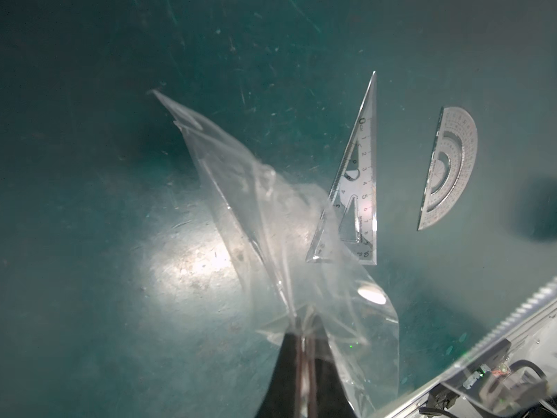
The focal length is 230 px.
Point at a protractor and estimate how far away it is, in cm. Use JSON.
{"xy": [454, 151], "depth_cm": 18.8}
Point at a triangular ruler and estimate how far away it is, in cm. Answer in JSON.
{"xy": [352, 196], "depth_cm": 16.1}
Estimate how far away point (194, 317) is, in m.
0.144
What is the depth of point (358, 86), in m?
0.133
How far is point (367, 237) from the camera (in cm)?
18.2
